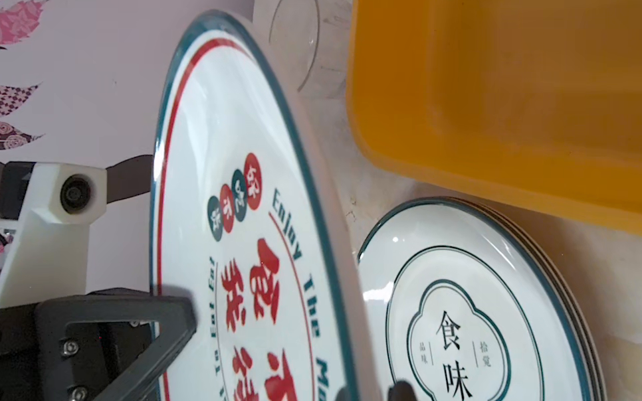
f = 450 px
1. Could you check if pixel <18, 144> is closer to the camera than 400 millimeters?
no
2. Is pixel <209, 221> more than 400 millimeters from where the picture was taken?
no
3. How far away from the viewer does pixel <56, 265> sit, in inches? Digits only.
10.8
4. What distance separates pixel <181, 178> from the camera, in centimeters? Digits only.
20.2
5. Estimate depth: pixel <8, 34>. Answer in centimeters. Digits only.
57.2
